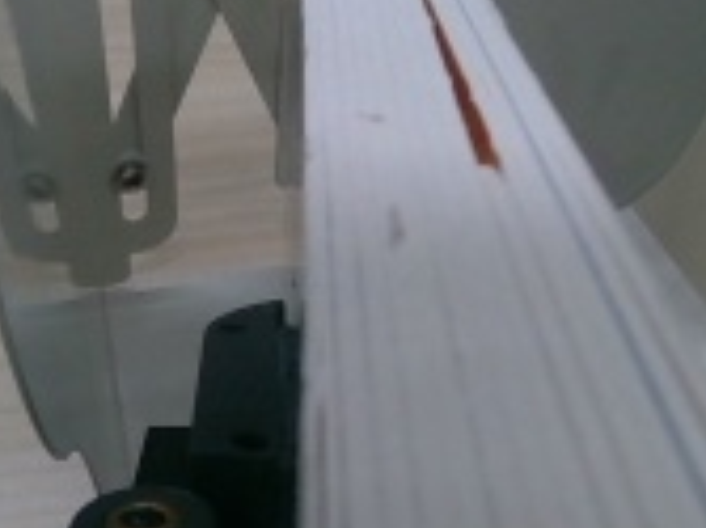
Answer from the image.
At what distance from the camera does the surface at (243, 48) appear? (Unit: cm)
approx. 21.9 cm
Straight-line distance, the surface at (243, 48) to the surface at (158, 217)? (Unit: cm)
approx. 5.0 cm
Give the depth of the surface at (657, 162) relative to the camera. (Unit: cm)
approx. 14.2 cm
Are the camera and the surface at (230, 221) more than 57 cm apart?
nope
Tell me the distance between the camera and the surface at (251, 183). (Unit: cm)
approx. 28.3 cm
Do you think the surface at (183, 187) or the surface at (158, 217) is closer to the camera?
the surface at (158, 217)
